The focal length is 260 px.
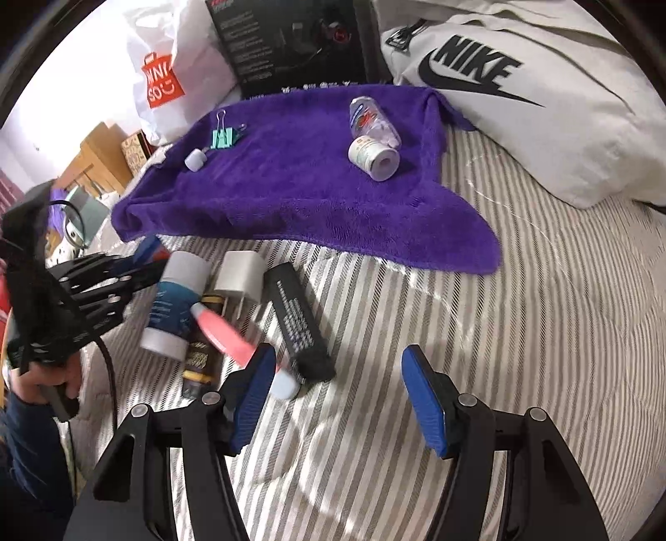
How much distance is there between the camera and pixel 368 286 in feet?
0.52

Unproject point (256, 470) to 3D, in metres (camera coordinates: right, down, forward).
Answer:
(-0.048, 0.108, 0.115)

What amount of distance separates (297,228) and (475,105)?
0.662 feet

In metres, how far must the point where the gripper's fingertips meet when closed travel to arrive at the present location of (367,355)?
0.02

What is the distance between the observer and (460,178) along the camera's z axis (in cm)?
18.7

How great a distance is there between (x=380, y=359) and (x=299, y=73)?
0.38 m

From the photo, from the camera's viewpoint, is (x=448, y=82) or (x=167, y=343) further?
(x=448, y=82)

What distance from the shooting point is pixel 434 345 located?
0.13 m

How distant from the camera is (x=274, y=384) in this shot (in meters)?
0.13

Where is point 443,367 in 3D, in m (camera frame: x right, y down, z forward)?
(0.057, 0.046, 0.126)

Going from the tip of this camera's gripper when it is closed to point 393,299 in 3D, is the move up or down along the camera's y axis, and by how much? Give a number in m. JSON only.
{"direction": "up", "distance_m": 0.027}

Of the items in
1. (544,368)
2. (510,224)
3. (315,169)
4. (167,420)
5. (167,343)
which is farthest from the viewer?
(315,169)

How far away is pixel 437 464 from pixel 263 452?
0.316ft

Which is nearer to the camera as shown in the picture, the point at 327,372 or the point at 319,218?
the point at 327,372

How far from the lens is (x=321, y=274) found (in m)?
0.17

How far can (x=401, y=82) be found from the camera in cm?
24.2

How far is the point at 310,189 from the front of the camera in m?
0.20

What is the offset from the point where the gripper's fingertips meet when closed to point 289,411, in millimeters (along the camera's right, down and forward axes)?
(-29, 35, 1)

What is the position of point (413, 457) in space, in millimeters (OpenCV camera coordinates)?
(39, 90, 107)

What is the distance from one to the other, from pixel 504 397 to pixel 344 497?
0.338ft

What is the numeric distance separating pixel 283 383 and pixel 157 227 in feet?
0.72

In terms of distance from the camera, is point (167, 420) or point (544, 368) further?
point (544, 368)

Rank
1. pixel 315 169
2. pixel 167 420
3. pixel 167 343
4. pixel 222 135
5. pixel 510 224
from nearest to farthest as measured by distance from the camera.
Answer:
pixel 167 420
pixel 167 343
pixel 510 224
pixel 315 169
pixel 222 135

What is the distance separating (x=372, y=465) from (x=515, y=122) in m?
0.27

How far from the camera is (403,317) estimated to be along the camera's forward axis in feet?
0.47

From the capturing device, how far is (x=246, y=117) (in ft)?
0.94

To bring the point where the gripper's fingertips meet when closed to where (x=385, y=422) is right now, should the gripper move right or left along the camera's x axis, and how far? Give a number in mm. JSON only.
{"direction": "right", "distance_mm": 24}
